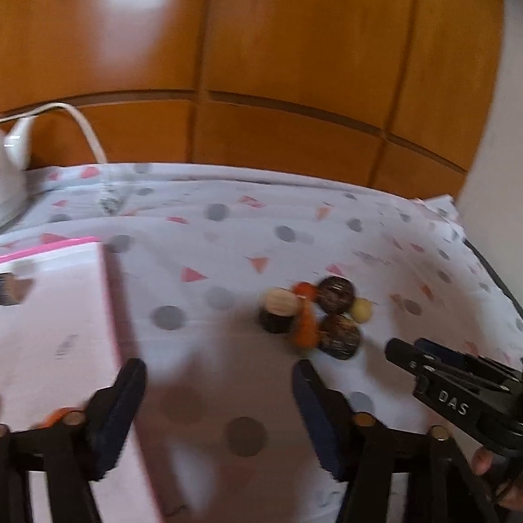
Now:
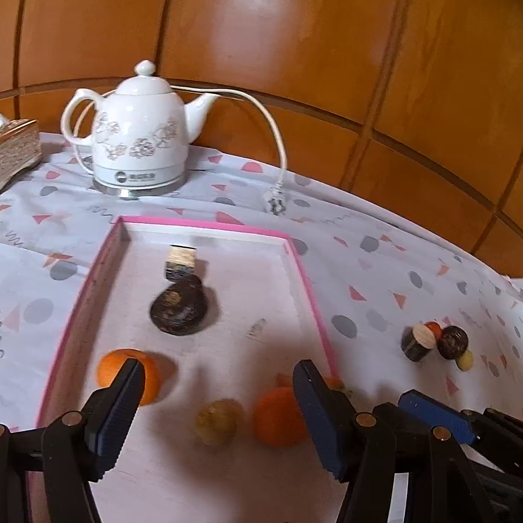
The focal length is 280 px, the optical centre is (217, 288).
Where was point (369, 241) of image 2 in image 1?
[215, 209]
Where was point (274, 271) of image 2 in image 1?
[91, 278]
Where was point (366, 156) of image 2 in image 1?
[208, 120]
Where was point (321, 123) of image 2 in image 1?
[150, 104]
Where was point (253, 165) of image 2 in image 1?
[90, 170]
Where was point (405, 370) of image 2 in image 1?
[257, 347]
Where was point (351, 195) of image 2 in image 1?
[203, 165]
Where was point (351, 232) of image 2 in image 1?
[197, 206]
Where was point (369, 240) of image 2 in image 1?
[214, 208]
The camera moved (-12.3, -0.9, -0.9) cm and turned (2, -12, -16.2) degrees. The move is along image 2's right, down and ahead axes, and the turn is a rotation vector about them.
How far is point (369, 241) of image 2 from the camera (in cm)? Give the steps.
Same point in image 1: (215, 209)
Lens distortion: too large to triangulate
Depth by eye: about 36.5 cm
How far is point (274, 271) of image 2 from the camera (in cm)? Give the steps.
Same point in image 1: (91, 278)
Lens distortion: too large to triangulate
Depth by eye: about 29.0 cm
